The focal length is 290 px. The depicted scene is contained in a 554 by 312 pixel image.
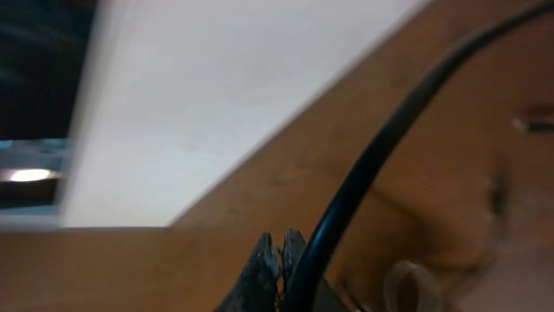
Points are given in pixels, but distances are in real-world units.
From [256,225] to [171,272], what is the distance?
0.564m

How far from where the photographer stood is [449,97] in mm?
382

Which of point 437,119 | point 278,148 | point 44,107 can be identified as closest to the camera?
point 437,119

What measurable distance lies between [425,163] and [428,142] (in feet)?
0.093

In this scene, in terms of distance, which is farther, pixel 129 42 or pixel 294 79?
pixel 294 79

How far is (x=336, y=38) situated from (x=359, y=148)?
18.2 centimetres

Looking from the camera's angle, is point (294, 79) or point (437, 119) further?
point (294, 79)

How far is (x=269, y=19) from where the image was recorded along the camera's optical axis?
406mm

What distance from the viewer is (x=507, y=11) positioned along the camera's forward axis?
34.5cm

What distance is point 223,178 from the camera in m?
0.840

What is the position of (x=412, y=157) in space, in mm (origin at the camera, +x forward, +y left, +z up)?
(409, -192, -2)

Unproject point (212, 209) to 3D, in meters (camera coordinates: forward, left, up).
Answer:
(0.862, 0.194, -0.162)

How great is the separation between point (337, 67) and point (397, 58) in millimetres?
103

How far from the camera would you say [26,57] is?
1.008m

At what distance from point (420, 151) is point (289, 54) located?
25.0 cm

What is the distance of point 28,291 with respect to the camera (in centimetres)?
82.7

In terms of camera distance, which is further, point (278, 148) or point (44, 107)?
point (44, 107)

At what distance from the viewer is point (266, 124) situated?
2.090 feet

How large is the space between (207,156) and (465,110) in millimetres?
547

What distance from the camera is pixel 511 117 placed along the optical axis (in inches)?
12.87

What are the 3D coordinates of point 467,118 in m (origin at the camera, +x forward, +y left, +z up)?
(0.361, -0.240, 0.047)

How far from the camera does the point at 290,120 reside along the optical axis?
638 millimetres

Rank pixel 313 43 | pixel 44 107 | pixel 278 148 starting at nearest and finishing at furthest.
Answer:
pixel 313 43, pixel 278 148, pixel 44 107
